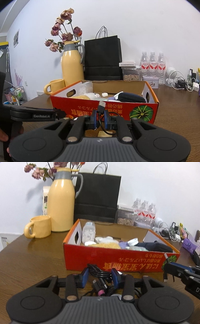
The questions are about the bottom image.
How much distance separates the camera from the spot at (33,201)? ~575 millimeters.
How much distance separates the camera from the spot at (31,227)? ~312 millimeters.
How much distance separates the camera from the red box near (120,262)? ~207 millimeters.
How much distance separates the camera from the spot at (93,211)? ~534 millimeters.
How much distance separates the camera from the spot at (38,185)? ~525 millimeters.
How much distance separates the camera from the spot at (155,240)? ~354 millimeters.
